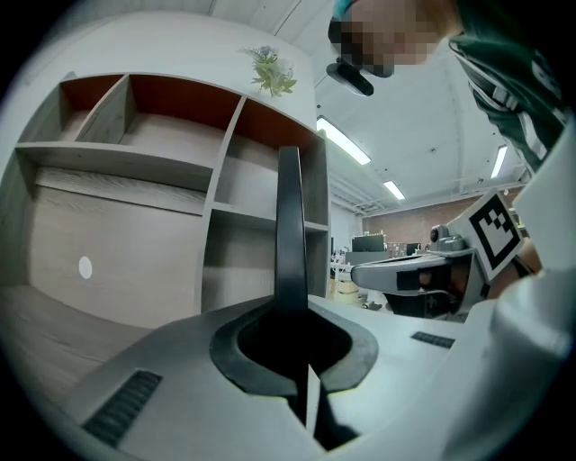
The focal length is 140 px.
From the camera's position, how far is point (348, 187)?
4179 millimetres

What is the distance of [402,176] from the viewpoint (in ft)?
11.130

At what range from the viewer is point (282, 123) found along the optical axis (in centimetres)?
33.9

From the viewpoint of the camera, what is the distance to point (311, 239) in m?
0.441

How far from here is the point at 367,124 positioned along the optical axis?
193.3cm

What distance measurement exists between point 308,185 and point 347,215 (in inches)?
225.50

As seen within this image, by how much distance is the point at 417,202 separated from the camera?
14.955ft

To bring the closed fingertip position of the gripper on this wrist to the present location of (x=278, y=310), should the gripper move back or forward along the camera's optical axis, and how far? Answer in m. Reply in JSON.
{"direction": "back", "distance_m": 0.031}

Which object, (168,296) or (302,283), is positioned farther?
(168,296)

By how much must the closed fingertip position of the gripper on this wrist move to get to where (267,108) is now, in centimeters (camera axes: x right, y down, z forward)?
(-6.7, -37.3, 17.5)

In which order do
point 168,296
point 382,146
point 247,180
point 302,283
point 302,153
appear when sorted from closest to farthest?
point 302,283, point 168,296, point 247,180, point 302,153, point 382,146

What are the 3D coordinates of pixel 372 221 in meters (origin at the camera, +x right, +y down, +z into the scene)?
(4.047, -0.473, 6.183)

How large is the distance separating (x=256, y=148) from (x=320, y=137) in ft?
0.700

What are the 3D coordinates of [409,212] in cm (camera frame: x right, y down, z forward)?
(522.0, -77.8, 489.4)

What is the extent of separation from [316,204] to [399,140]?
3.305 metres

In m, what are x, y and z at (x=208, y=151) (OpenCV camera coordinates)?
(-0.221, -0.213, 0.308)

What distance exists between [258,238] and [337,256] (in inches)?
135.37

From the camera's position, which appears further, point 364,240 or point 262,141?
point 364,240

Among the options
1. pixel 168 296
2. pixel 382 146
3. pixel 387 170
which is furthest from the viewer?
pixel 387 170

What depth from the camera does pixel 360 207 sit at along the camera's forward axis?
18.473 feet

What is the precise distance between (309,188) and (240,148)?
0.263 metres

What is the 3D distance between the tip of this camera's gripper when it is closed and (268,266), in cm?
27.5

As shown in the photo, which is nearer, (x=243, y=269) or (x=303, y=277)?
(x=303, y=277)

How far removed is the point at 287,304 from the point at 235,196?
1.096 ft

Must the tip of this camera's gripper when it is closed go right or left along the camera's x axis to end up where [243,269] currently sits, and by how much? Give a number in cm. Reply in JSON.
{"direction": "left", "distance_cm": 12.7}

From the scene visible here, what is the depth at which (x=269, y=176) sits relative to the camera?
411mm

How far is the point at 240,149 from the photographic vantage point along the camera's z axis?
0.365 m
